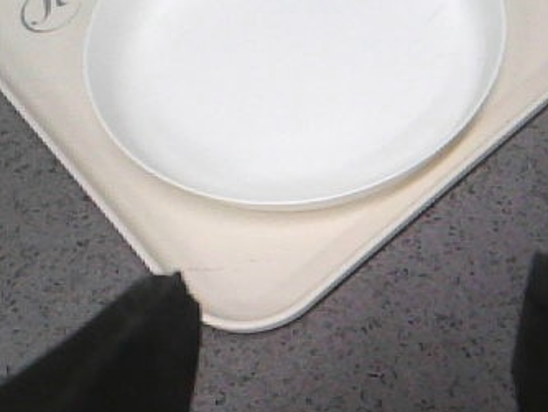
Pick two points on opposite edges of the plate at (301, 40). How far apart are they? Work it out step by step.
Real size: about 18.1 cm
Edge pixels: (86, 46), (502, 46)
Apparent size = 502 - 86 = 416 px
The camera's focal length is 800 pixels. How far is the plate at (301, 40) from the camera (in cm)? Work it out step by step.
Distance = focal length * real size / apparent size = 800 * 18.1 / 416 = 34.8 cm
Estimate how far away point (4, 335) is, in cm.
30.4
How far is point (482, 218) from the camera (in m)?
0.316
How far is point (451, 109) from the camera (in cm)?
33.8
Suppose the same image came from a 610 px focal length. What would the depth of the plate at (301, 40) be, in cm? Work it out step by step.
Distance = focal length * real size / apparent size = 610 * 18.1 / 416 = 26.5 cm
